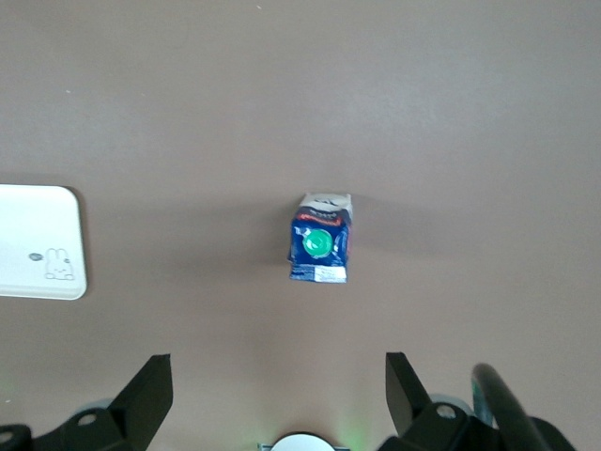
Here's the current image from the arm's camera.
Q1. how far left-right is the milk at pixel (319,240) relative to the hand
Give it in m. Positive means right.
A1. 0.033

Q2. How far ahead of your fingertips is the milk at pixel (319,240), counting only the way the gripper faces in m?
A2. 0.265

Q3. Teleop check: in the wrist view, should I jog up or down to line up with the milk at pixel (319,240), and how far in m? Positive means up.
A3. 0.014

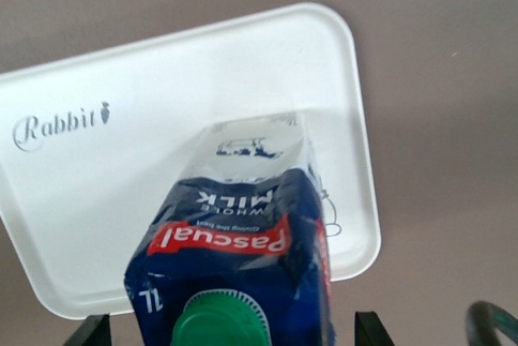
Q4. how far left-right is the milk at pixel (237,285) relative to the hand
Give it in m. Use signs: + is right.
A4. 0.003

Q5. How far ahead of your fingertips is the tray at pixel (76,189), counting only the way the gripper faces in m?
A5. 0.180

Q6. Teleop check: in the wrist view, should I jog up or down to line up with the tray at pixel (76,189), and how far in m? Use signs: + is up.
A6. 0.023

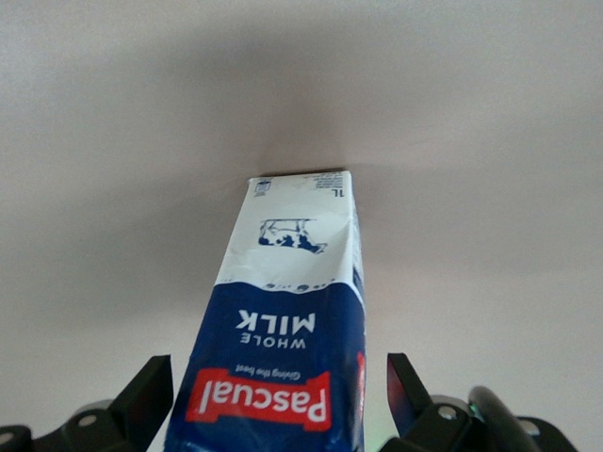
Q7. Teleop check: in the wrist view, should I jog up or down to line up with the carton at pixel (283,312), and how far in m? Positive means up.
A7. 0.022

